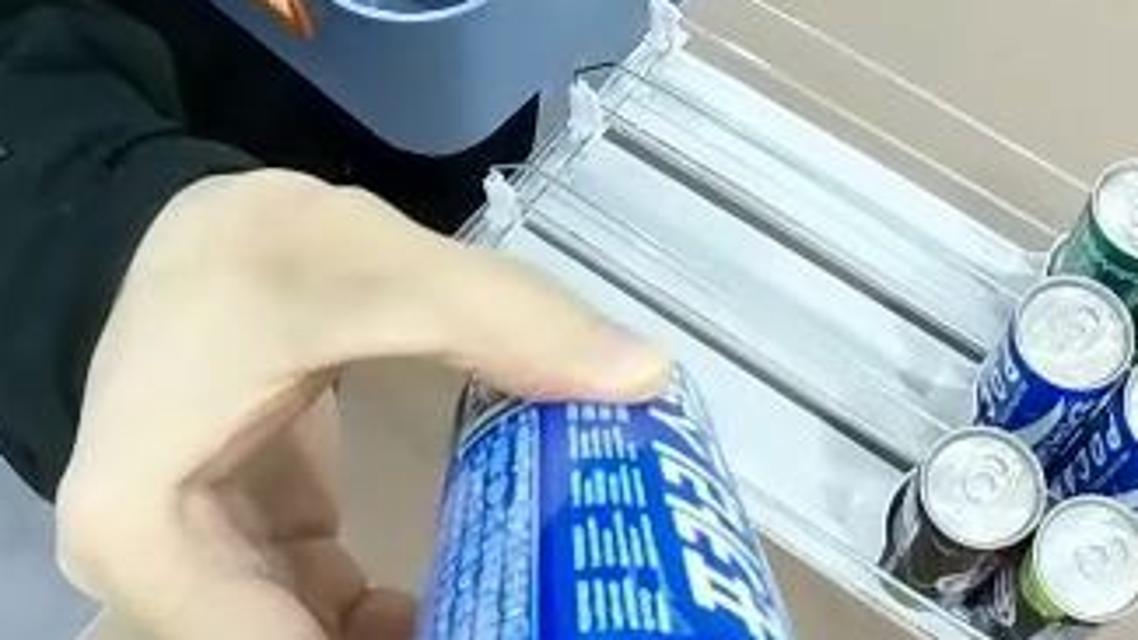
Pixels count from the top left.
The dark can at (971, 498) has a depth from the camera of 0.486 meters.
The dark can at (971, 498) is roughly 0.051 meters across.
